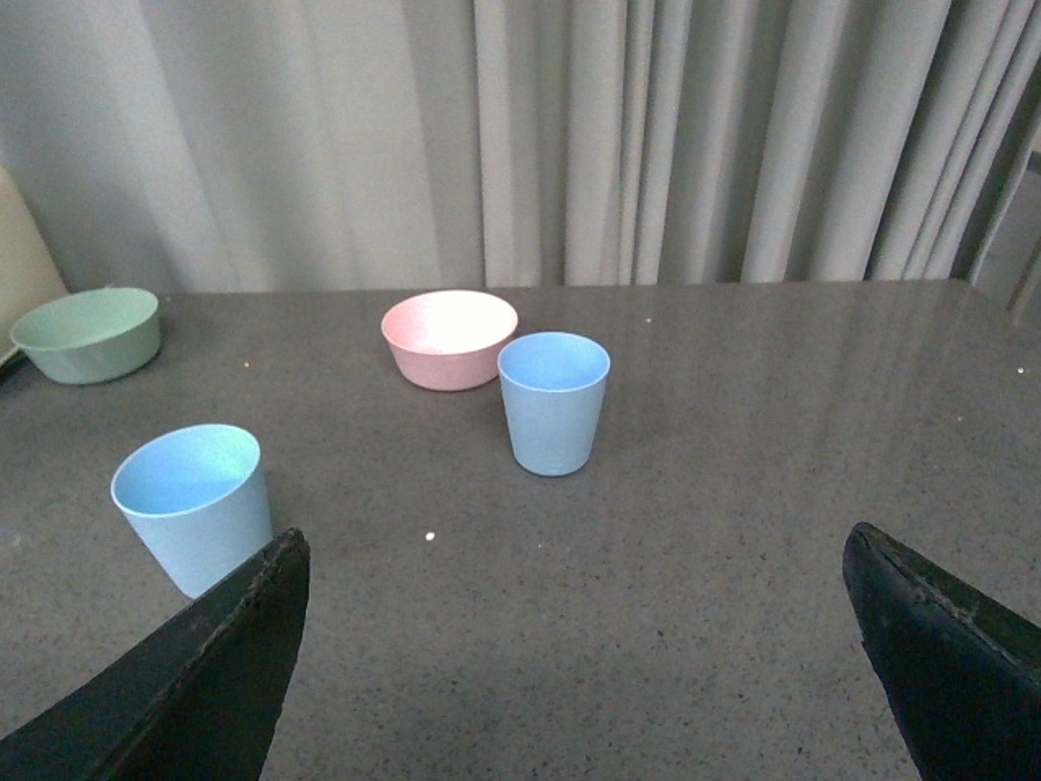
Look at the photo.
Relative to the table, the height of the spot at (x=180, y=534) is 59 millimeters.
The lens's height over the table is 300 millimeters.
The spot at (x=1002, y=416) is 0 millimeters above the table.
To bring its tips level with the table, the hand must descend 227 millimeters.
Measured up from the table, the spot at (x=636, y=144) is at 164 millimeters.
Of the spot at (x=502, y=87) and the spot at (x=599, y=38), the spot at (x=502, y=87) is lower.
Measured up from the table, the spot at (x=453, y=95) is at 207 millimeters.
